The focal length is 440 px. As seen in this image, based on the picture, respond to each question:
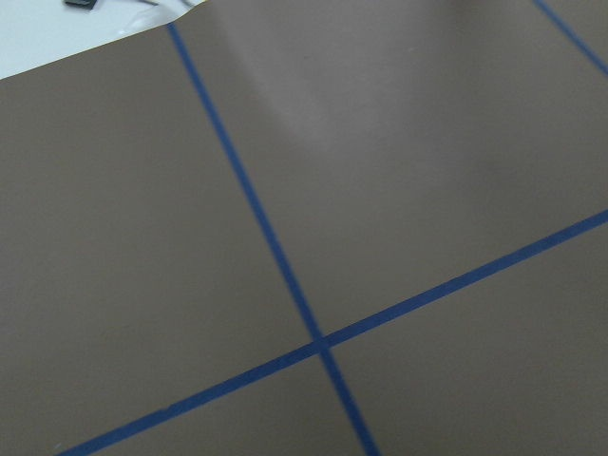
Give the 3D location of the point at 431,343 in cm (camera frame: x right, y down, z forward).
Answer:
(10.5, 9.4, 36.4)

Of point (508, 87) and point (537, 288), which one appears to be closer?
point (537, 288)

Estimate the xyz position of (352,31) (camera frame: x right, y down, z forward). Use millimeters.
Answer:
(54, -221, 491)

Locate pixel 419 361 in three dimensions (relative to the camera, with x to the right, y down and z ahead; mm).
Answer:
(94, 107, 359)

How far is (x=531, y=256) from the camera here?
0.388m

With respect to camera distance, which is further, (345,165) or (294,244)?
(345,165)

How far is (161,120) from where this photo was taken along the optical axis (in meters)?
0.453

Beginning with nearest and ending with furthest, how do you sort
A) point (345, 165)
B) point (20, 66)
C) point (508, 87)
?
point (345, 165)
point (508, 87)
point (20, 66)

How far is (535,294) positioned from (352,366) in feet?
0.551

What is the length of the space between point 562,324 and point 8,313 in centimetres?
47.4

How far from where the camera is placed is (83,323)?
1.240ft

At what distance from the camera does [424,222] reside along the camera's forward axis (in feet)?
1.325

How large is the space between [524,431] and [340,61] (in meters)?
0.387

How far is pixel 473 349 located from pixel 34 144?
0.460 meters

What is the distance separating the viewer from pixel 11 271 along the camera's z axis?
0.398 meters

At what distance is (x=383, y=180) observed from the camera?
0.420 metres

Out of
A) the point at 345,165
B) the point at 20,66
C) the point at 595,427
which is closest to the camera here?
the point at 595,427

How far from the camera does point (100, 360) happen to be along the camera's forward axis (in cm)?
36.6

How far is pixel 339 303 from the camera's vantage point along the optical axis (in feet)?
1.240

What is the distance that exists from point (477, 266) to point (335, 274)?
0.124 metres

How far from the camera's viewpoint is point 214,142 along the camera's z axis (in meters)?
0.441

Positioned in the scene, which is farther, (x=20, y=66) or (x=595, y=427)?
(x=20, y=66)

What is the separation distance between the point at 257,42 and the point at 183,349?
0.334 metres
